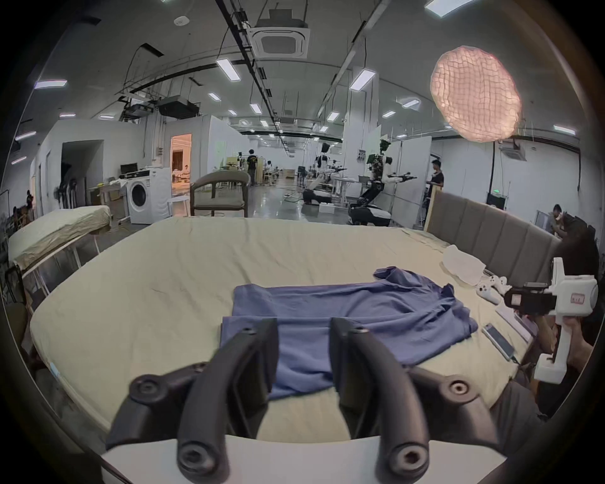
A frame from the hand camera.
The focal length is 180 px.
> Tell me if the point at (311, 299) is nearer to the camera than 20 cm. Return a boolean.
False
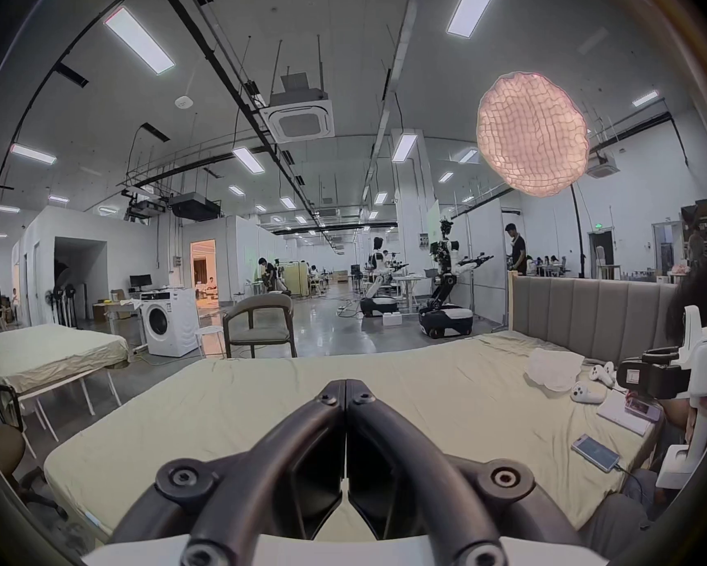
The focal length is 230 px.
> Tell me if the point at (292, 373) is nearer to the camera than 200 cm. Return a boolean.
True
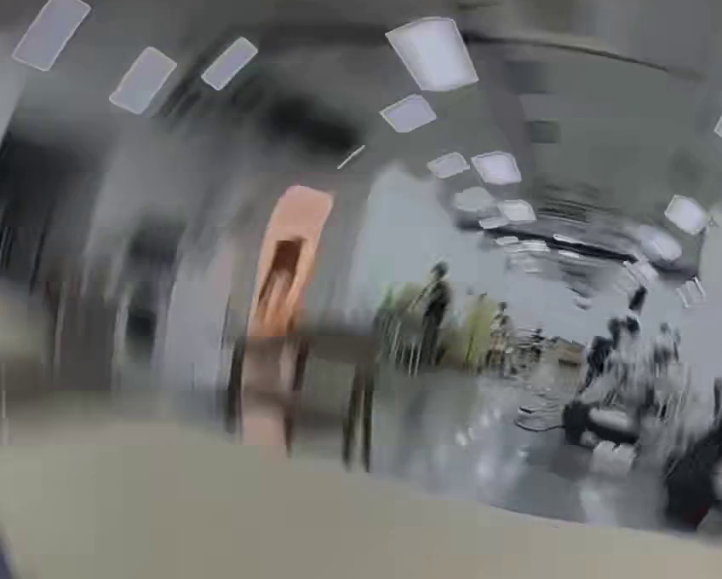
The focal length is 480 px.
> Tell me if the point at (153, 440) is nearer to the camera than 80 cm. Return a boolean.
False
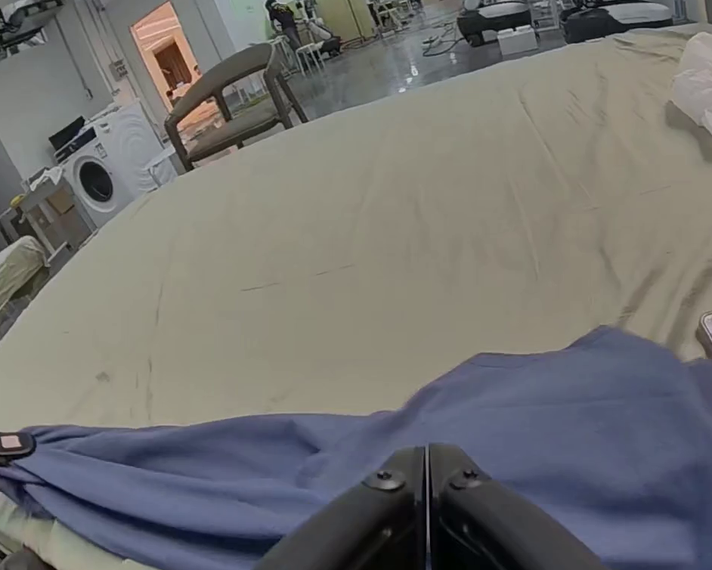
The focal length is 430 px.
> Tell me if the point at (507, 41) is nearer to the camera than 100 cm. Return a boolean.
False
